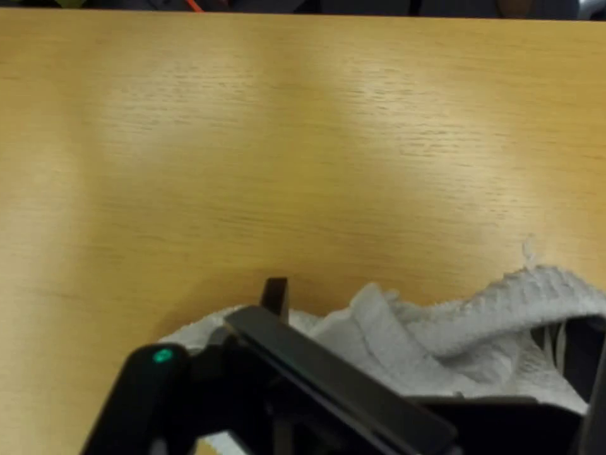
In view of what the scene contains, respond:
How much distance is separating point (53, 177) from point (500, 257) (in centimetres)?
29.7

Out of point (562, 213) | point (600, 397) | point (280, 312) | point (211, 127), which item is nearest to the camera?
point (600, 397)

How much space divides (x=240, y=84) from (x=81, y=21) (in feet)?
0.405

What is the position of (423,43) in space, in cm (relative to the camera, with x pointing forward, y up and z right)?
(29.8, 11.9, 7.9)

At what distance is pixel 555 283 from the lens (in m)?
0.151

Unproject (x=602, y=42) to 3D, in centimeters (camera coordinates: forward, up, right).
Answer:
(28.3, 11.7, 18.8)

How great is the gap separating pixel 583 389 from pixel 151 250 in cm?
25.5

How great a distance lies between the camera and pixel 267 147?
30.5cm

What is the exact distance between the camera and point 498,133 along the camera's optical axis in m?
0.287

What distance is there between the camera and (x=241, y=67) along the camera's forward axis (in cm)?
31.3

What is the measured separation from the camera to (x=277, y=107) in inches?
12.08

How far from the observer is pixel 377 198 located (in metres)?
0.293

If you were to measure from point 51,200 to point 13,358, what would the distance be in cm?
10.7

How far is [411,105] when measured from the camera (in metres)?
0.295

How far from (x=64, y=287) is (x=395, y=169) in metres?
0.230

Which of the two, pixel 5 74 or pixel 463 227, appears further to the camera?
pixel 5 74

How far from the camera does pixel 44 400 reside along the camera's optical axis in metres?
0.308

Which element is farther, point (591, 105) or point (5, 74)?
point (5, 74)

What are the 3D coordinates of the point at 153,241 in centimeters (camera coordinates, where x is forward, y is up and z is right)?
(30.9, -0.9, -9.8)

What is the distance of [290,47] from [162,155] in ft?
0.365

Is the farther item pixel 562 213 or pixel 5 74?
pixel 5 74

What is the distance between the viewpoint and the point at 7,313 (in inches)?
12.44

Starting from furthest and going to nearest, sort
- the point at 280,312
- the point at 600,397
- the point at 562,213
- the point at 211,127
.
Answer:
the point at 211,127, the point at 562,213, the point at 280,312, the point at 600,397
